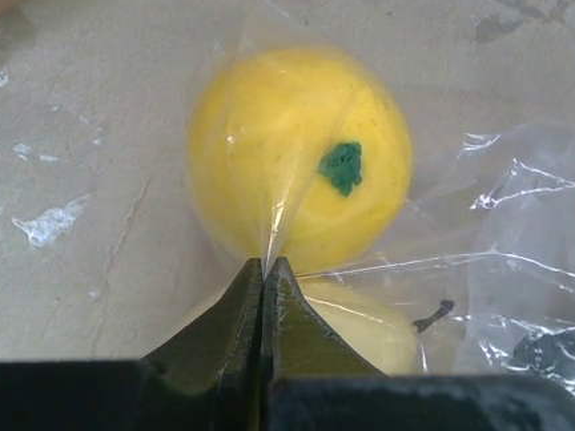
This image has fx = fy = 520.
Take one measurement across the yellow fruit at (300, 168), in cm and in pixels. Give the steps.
Real size ≈ 7.2 cm
Edge pixels: (296, 49), (304, 272)
Apparent size = sqrt((304 - 296)^2 + (272 - 49)^2) = 223 px
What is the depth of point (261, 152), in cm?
15.1
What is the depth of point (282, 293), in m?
0.113
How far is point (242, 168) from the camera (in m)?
0.152
